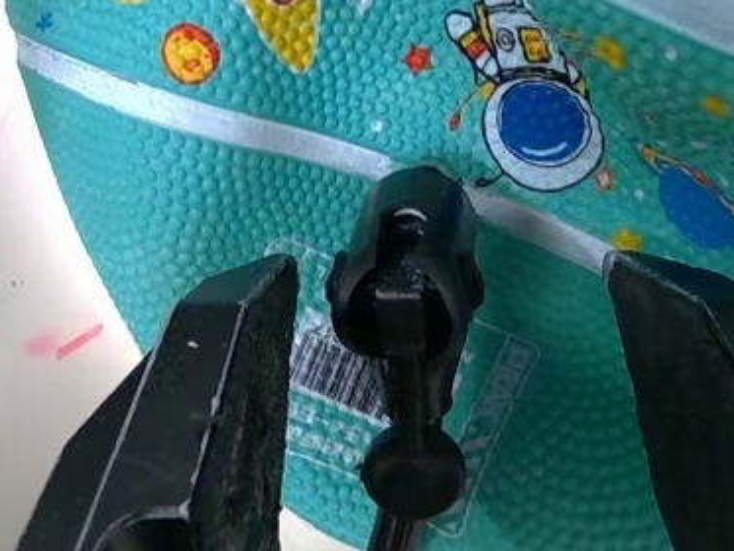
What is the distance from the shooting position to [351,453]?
0.405ft

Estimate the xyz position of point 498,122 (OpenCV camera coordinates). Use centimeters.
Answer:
(2.0, -2.4, 11.8)

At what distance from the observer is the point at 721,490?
0.229 ft

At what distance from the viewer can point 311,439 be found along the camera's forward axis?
0.125 meters

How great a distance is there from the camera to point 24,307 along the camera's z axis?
233 mm

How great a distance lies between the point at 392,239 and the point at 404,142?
1.29 inches

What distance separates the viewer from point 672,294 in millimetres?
76

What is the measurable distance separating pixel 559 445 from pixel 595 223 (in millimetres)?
33

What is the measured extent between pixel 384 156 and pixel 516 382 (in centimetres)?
4.1

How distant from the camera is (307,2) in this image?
120mm

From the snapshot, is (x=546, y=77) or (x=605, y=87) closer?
(x=605, y=87)

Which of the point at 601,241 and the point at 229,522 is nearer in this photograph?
the point at 229,522

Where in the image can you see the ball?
[691,0]

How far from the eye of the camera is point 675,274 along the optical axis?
0.079 meters

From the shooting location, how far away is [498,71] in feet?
0.383

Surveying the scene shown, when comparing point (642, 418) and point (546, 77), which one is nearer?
point (642, 418)

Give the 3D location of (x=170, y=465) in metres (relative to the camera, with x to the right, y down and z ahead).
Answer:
(-0.016, 0.015, 0.062)
